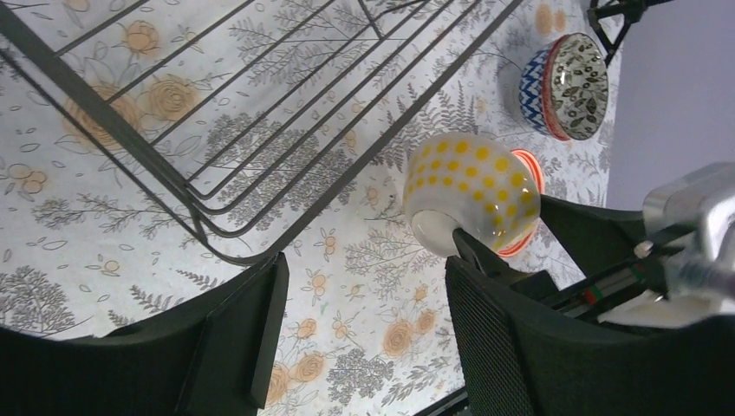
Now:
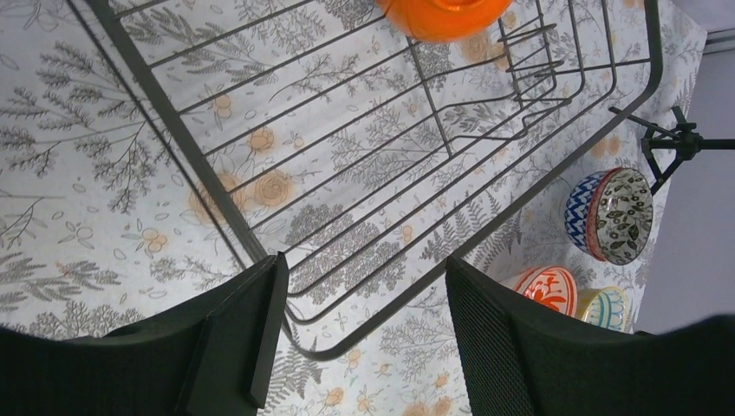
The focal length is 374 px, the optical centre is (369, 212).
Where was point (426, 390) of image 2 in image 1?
[406, 306]
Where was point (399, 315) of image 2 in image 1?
[360, 230]
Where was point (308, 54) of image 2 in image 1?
out of view
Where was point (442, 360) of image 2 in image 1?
[417, 272]
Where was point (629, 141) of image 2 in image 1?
[575, 15]
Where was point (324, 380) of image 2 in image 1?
[290, 313]
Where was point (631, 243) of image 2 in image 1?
[590, 118]
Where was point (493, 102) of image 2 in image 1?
out of view
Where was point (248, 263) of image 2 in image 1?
[164, 193]
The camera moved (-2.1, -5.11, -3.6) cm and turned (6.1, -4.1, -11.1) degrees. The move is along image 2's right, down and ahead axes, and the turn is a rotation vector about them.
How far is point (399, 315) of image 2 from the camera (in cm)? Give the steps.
In image 1: (360, 230)
Lens distortion: small
With the camera's turn undone = (360, 230) rotated by (-6.1, 4.1, 11.1) degrees = (379, 271)
Disparity in y = 271 - 315 = -44 px
Pixels from centre = 271 - 212 = 59 px
Depth = (focal length × move down - pixels from centre × move ahead) / disparity = (374 × (-5.11) - 59 × (-3.6)) / (-44) = (-1911.14 - (-212.4)) / (-44) = -1698.74 / (-44) = 38.6 cm
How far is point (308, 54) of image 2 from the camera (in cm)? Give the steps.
In image 1: out of view, so can't triangulate
Depth ≈ 29.2 cm
